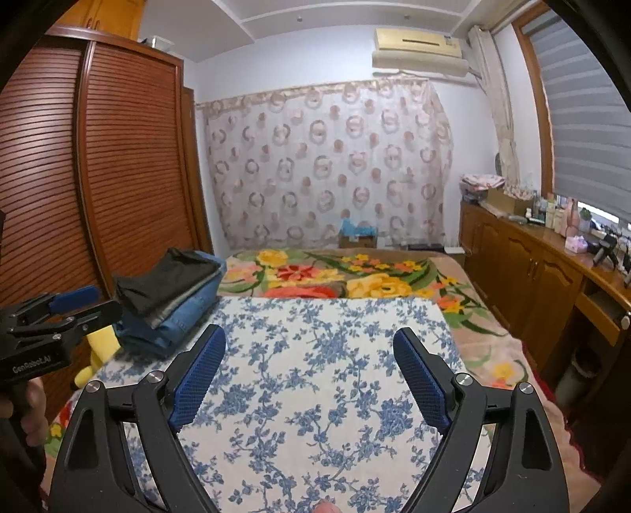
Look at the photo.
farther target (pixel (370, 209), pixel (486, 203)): pixel (370, 209)
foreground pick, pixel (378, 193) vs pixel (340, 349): pixel (340, 349)
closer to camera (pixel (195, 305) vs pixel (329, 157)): pixel (195, 305)
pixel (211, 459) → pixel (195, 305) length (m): 0.30
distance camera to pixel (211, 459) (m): 0.21
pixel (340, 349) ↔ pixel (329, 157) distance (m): 1.91
